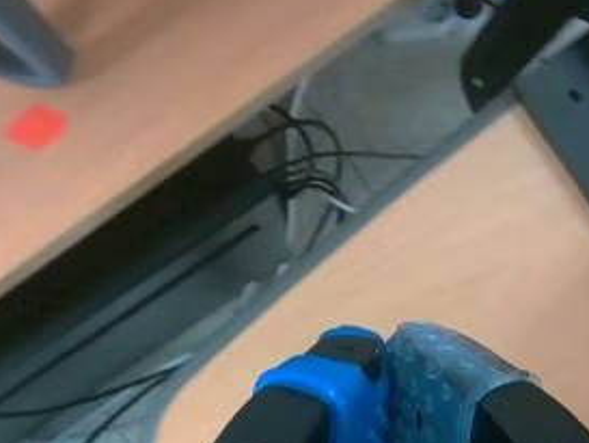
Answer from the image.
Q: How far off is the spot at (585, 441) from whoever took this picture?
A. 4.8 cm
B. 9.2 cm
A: B.
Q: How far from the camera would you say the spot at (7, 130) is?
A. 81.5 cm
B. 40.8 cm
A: B.
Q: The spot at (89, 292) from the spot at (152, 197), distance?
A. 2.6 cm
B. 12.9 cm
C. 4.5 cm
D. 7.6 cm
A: D.
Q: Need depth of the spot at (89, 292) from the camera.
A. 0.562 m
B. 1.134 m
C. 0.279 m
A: A.
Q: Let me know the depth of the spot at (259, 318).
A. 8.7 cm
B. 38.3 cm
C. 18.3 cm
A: B.
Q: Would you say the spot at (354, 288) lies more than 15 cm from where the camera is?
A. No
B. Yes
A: B.
